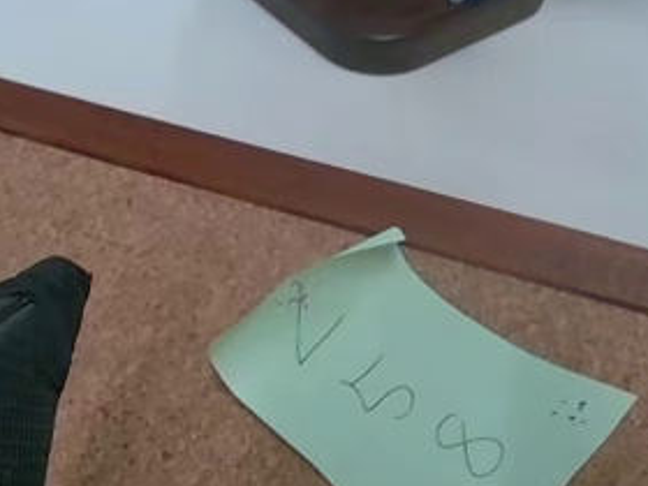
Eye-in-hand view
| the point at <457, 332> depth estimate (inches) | 7.7 |
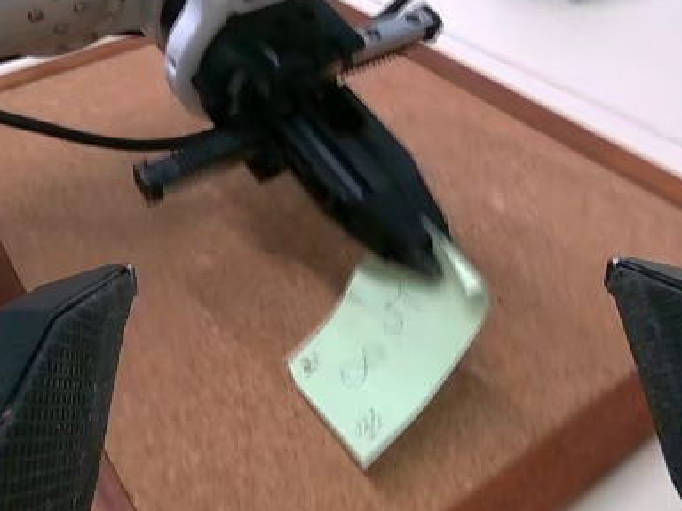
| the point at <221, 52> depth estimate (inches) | 8.8 |
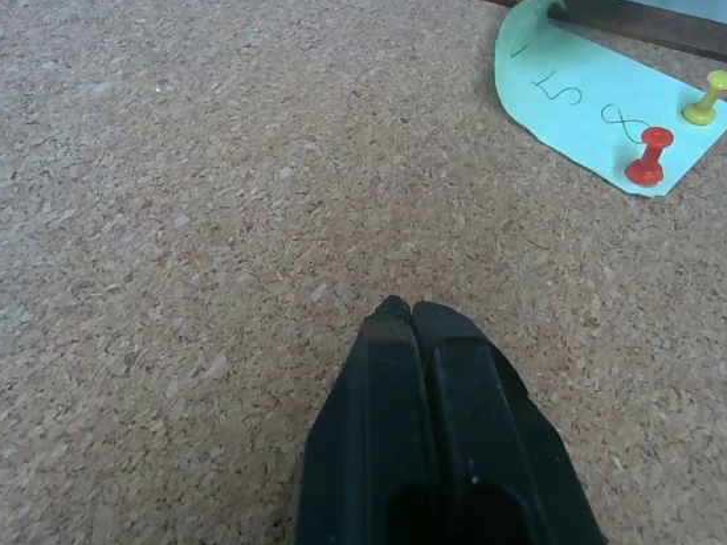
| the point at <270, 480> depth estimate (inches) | 3.5 |
